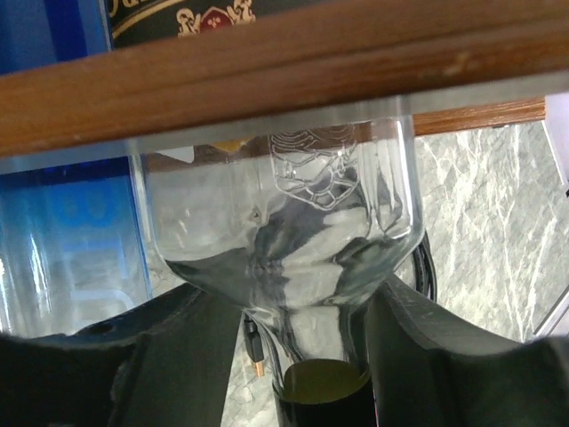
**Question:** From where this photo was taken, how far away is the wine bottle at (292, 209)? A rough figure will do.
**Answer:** about 8 cm

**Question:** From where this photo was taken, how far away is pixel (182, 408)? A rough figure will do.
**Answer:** about 9 cm

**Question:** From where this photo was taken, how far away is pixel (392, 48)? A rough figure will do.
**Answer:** about 3 cm

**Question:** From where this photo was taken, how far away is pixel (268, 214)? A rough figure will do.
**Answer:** about 8 cm

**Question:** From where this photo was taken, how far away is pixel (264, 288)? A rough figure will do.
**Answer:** about 9 cm

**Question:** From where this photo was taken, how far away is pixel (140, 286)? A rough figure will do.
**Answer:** about 17 cm

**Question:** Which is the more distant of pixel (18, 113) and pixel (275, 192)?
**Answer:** pixel (275, 192)

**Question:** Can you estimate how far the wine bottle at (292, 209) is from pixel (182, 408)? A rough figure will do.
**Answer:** about 5 cm

